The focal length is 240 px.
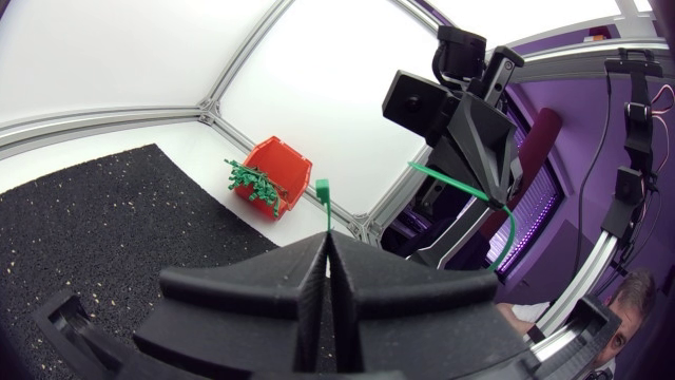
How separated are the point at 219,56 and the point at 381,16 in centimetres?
55.6

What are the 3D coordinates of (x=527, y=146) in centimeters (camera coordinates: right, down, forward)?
(215.3, -28.2, 189.5)

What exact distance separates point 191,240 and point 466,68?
0.420 meters

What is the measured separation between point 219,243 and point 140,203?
0.145 metres

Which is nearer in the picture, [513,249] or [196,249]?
[196,249]

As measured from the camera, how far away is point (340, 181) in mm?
836

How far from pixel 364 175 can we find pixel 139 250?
0.716 metres

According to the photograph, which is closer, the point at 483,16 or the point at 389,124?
the point at 483,16

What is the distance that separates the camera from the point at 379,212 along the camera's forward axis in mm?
825

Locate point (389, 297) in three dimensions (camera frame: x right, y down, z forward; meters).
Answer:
(0.011, 0.022, 0.037)

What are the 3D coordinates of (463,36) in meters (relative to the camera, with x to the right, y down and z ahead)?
(0.138, -0.138, 0.186)

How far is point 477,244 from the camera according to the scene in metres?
0.994

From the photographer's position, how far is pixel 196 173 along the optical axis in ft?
1.555

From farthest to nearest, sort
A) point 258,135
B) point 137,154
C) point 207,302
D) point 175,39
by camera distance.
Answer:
1. point 258,135
2. point 175,39
3. point 137,154
4. point 207,302

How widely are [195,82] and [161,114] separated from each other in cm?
17.9

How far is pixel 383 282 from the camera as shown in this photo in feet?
0.148

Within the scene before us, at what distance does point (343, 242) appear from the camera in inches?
3.35

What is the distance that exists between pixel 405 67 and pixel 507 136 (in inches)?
27.52

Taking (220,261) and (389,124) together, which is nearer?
(220,261)

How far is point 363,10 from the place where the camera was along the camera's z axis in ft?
2.240

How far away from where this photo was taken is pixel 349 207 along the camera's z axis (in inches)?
33.76

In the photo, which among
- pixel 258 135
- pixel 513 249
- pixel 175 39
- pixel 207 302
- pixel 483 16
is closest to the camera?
pixel 207 302

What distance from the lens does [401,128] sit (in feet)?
2.580
